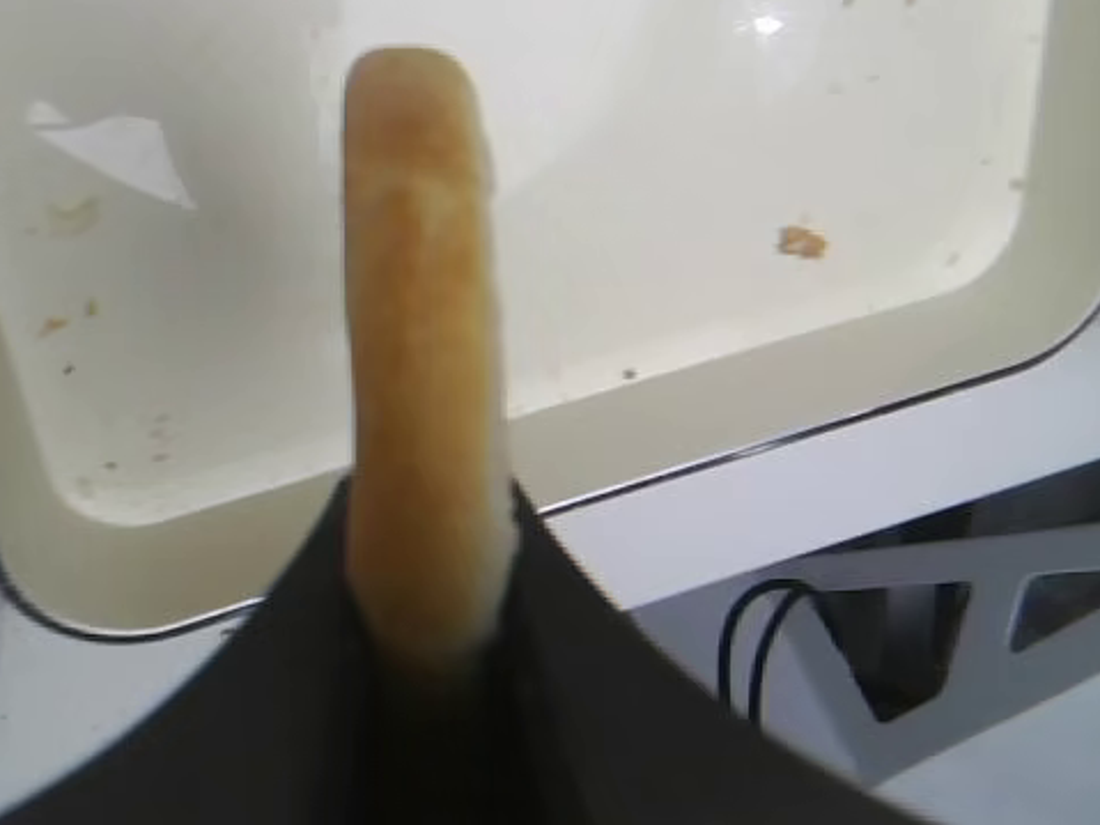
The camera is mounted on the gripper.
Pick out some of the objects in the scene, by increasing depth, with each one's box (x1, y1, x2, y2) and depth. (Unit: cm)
beige bread loaf: [344, 48, 517, 673], 8.7 cm
brown crumb: [776, 225, 829, 260], 26.1 cm

